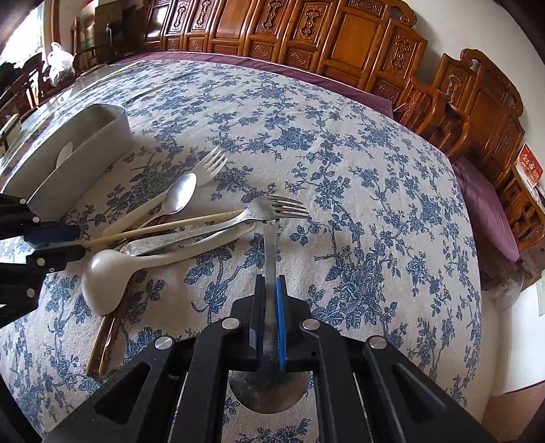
farther from viewpoint pixel x=163, y=125 vs pixel x=380, y=96 ... Pixel x=380, y=96.
depth at pixel x=117, y=116 ... 22 cm.
closer to viewer pixel x=157, y=148 vs pixel x=234, y=46 ... Pixel x=157, y=148.
